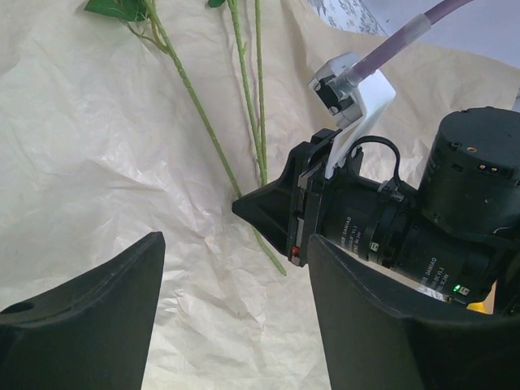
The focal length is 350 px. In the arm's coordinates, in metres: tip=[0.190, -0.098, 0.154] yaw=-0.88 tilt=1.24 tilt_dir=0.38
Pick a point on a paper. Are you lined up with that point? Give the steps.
Paper: at (58, 160)
Spot straight below the gripper: (110, 259)
Offset right in the image ≈ -0.042 m
Offset up in the image ≈ 0.065 m
Image right, in the arm's axes = (cos(yaw), sin(yaw)) = (cos(-0.88), sin(-0.88)) = (0.637, -0.771)
Image up, in the arm's axes = (-sin(yaw), cos(yaw)) = (0.771, 0.637)
Move = offset right · image right + offset up · image up = -0.042 · (0.637, -0.771) + 0.065 · (0.771, 0.637) = (0.023, 0.074) m
New position = tip + move = (0.190, -0.098) + (0.023, 0.074) = (0.213, -0.024) m
Length of the move = √(0.023² + 0.074²) = 0.077 m
Lined up (within 0.02 m)? 0.077 ≥ 0.02, so no
